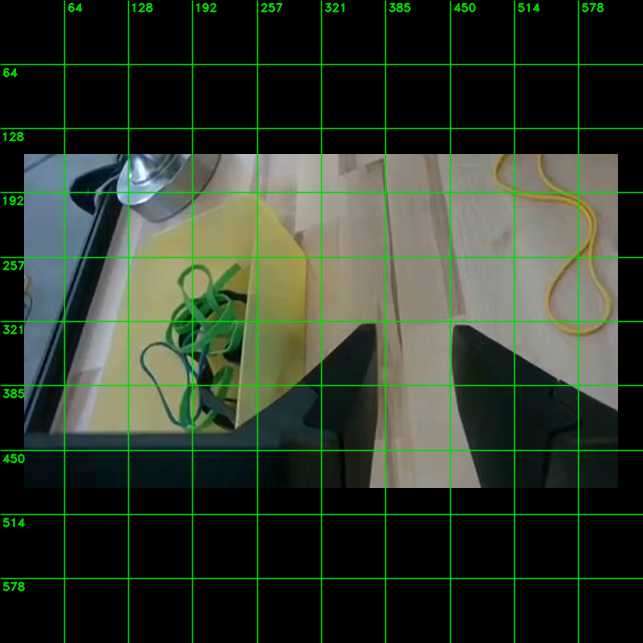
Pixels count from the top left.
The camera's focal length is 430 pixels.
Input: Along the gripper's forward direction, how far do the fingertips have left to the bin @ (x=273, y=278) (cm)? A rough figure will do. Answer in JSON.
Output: {"value_cm": 17}
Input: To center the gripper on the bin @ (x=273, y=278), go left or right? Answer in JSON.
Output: {"value": "left"}
